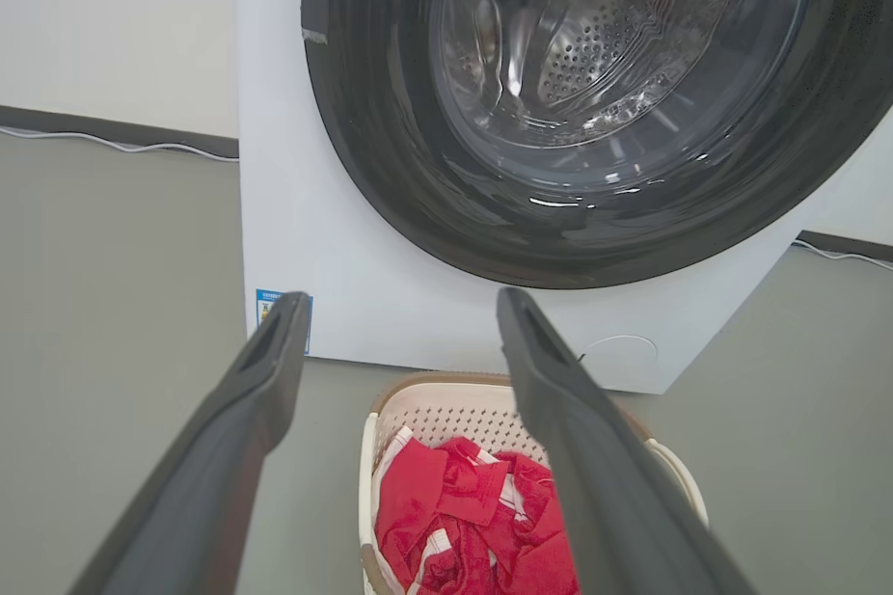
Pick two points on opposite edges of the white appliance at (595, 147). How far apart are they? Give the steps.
True size ≈ 53.7 cm
Opposite edges: (240, 147), (856, 147)
Size in pixels = 856 - 240 = 616 px
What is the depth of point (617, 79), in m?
0.428
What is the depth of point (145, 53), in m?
0.780
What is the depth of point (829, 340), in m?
0.885
